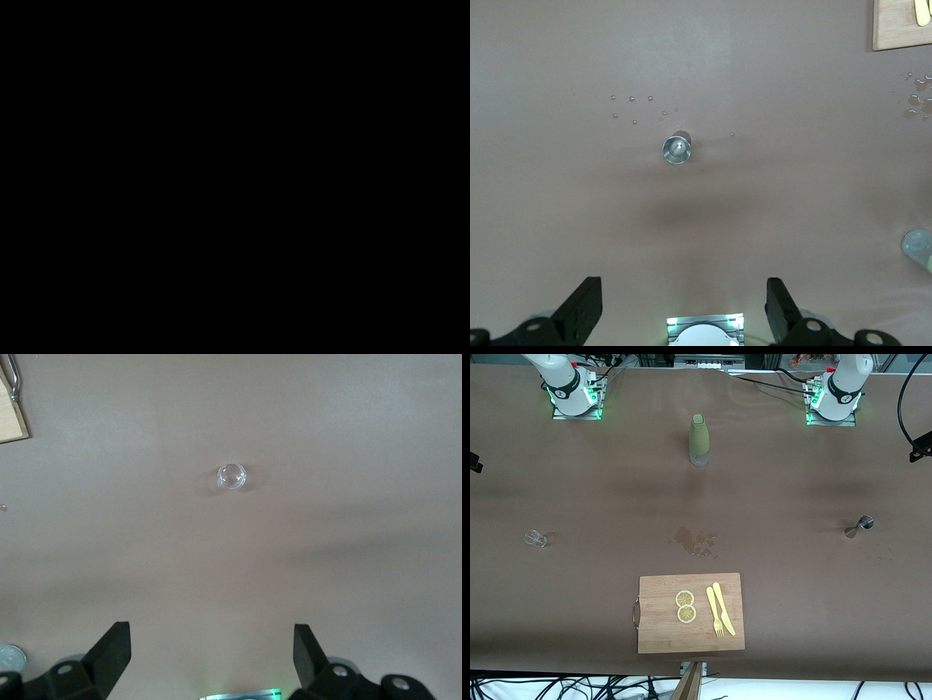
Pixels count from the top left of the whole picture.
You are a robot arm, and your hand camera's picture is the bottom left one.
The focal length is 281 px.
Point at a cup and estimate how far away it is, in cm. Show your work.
Location: (233, 476)
Endpoints: (218, 476), (246, 476)
Size in pixels = 246 − 218 = 28 px
Physical size ≈ 5.5 cm
Distance = focal length × physical size / size in pixels = 281 × 5.5 / 28 = 55.2 cm
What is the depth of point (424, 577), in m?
0.590
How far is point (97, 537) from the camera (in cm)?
56.2
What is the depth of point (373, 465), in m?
0.533
